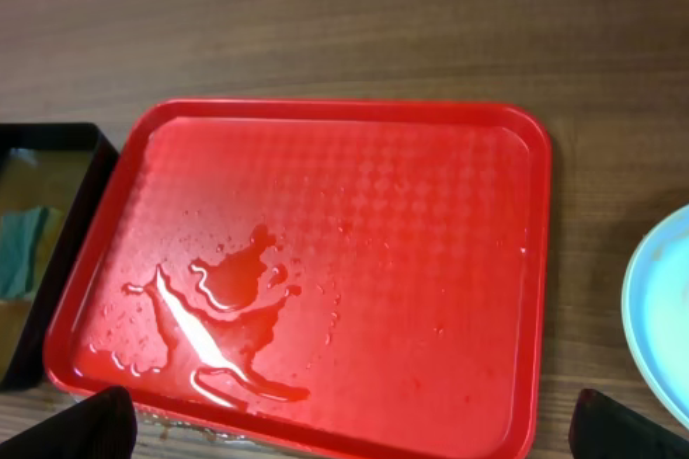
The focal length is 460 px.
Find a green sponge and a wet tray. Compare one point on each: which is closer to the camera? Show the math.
Green sponge: at (30, 228), depth ≈ 42.7 cm
Wet tray: at (302, 301), depth ≈ 37.3 cm
Comparison: 37.3 < 42.7
Answer: wet tray
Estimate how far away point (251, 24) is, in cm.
52.1
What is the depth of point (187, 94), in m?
0.499
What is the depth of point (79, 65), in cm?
56.1
